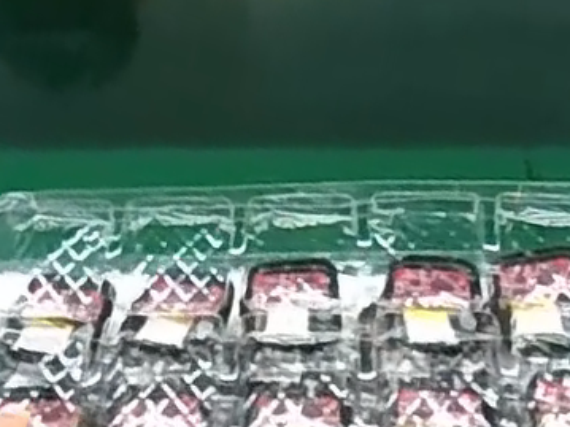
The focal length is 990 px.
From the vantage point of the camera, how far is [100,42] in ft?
4.080

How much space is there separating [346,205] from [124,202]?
91 millimetres

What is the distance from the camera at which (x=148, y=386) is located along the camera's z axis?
1.183ft

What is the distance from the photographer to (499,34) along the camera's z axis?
838 millimetres

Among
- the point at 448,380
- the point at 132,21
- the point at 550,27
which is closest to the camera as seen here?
the point at 448,380

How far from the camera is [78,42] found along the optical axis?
1.235m

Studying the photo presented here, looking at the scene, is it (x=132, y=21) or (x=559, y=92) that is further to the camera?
(x=132, y=21)

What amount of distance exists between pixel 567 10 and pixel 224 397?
576mm

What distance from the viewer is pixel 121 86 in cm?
126.7

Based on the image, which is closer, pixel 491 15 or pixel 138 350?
pixel 138 350

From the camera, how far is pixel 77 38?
1234 millimetres

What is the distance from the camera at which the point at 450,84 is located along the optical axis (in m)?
0.857

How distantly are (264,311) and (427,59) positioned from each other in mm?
511

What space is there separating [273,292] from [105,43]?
0.914 m

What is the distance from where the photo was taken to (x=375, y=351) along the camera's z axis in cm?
36.6

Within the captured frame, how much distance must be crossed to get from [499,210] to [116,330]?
0.158m

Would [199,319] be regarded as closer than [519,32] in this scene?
Yes

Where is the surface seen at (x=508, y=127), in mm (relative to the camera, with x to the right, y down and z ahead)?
(195, -75, 867)

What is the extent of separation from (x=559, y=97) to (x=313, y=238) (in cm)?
51.3

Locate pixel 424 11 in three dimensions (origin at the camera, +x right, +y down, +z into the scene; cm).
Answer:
(11.8, -17.1, 83.9)

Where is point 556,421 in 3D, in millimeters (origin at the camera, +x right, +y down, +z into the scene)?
(93, 71, 343)

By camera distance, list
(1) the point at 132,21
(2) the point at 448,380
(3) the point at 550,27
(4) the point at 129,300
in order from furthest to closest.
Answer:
(1) the point at 132,21 → (3) the point at 550,27 → (4) the point at 129,300 → (2) the point at 448,380

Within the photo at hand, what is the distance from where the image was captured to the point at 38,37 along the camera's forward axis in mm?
1214
